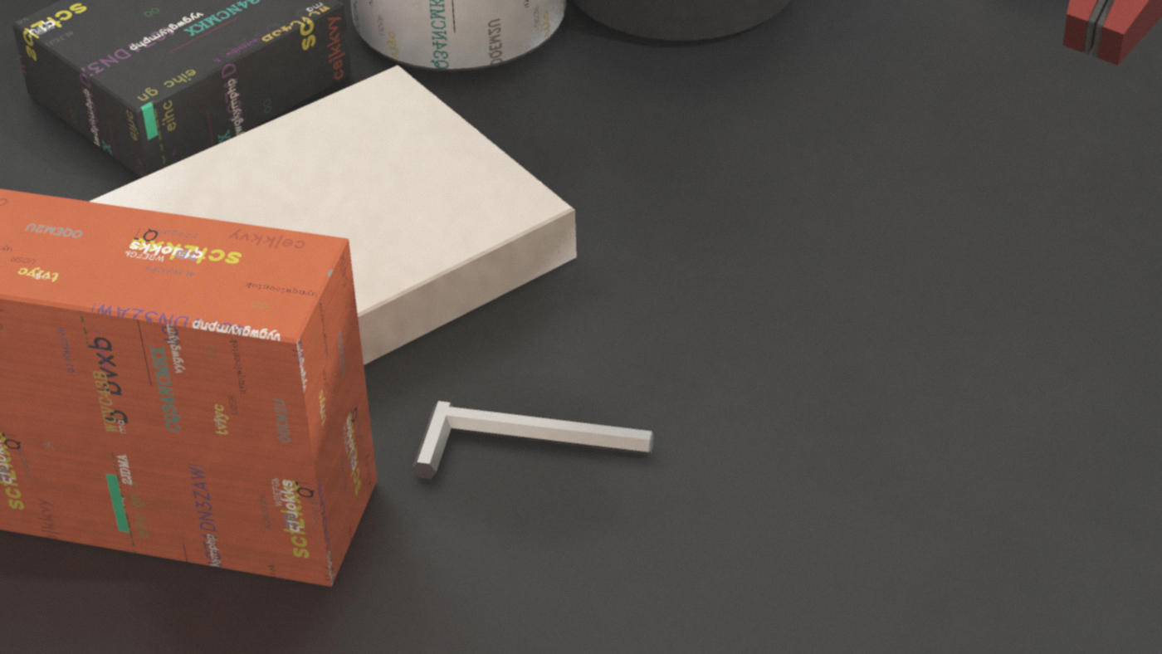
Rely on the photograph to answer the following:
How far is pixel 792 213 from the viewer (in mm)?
709

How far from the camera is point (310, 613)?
59.1cm

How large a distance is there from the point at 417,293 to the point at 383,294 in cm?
1.0

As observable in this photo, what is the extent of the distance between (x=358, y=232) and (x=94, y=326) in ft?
0.45

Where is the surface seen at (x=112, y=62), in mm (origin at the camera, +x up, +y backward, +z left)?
(85, -726, 150)

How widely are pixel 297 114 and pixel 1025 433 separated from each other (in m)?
0.25

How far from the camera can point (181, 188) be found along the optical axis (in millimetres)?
692

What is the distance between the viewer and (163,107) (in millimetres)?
714

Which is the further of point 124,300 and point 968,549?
point 968,549

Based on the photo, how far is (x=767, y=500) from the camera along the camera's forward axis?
617mm

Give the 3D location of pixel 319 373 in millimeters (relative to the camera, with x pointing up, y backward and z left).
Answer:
(-12, -559, 64)

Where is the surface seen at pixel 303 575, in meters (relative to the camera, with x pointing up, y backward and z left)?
(-0.065, -0.596, 0.073)

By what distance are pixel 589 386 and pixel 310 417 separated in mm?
117

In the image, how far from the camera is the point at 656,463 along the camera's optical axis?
0.63m

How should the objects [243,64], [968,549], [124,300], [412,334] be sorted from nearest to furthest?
[124,300] < [968,549] < [412,334] < [243,64]

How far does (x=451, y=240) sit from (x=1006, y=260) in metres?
0.17

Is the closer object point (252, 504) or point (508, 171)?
point (252, 504)

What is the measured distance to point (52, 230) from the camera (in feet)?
1.87

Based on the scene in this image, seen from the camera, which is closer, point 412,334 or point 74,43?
point 412,334

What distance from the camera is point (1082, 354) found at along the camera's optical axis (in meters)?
0.66

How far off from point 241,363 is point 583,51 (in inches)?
10.39

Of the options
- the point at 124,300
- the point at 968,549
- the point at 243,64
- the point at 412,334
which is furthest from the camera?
the point at 243,64

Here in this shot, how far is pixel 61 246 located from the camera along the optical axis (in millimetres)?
566
